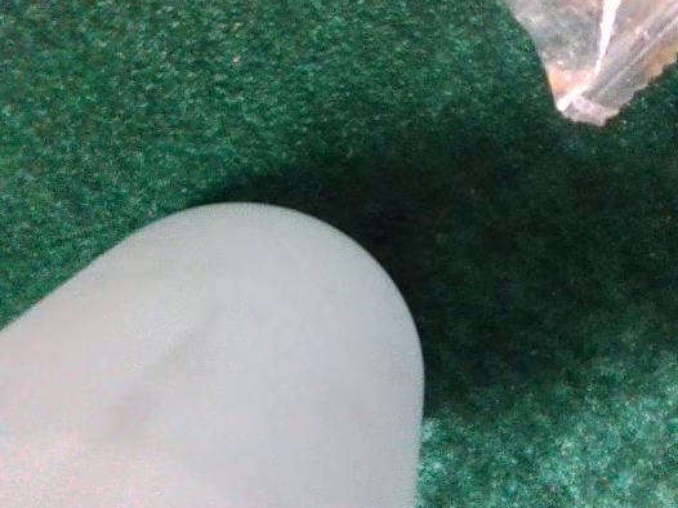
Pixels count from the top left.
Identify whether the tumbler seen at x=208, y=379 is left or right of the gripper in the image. Left
